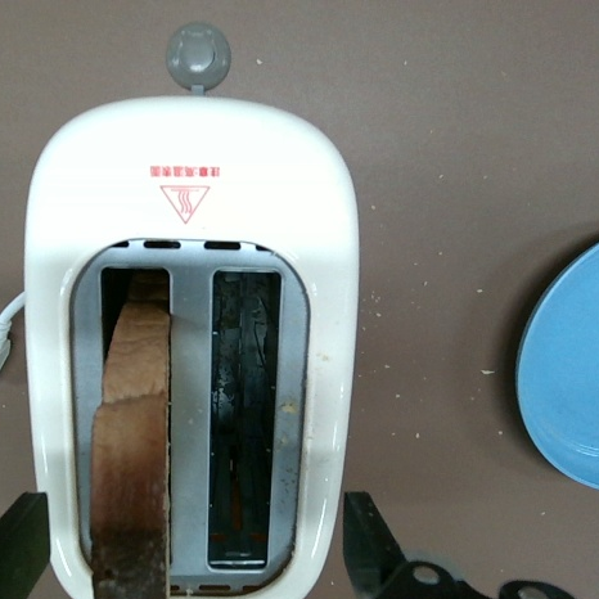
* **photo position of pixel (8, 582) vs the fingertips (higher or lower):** lower
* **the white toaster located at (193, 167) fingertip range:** 11.3 cm
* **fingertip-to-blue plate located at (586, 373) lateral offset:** right by 26.7 cm
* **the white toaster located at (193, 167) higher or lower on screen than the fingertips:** higher
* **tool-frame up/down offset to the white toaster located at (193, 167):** up by 11.1 cm
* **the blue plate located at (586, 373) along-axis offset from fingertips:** 19.2 cm
